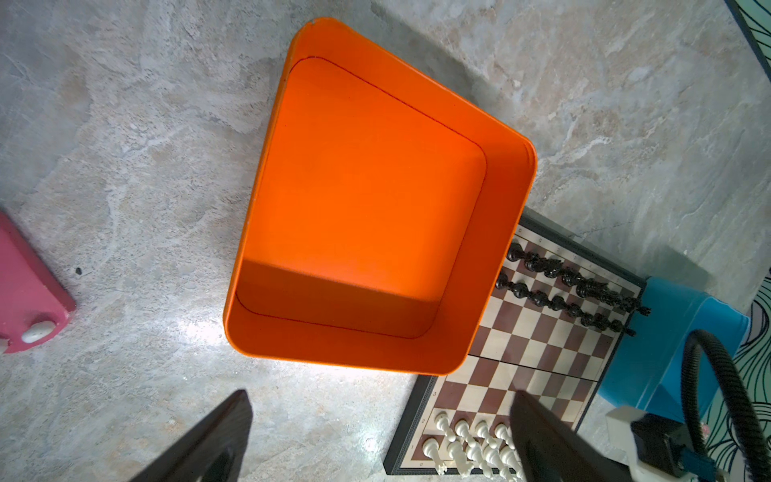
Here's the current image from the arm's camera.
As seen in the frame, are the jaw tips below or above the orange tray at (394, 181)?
below
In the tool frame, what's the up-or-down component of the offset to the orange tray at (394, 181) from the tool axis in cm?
up: 3.2
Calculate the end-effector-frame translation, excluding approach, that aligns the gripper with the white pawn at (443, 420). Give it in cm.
right: 6.9 and down: 19.3
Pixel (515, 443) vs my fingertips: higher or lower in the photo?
lower
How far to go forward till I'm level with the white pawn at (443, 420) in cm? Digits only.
11.7
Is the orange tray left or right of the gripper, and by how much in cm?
right: 1.5
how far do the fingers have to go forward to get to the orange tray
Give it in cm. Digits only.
16.5
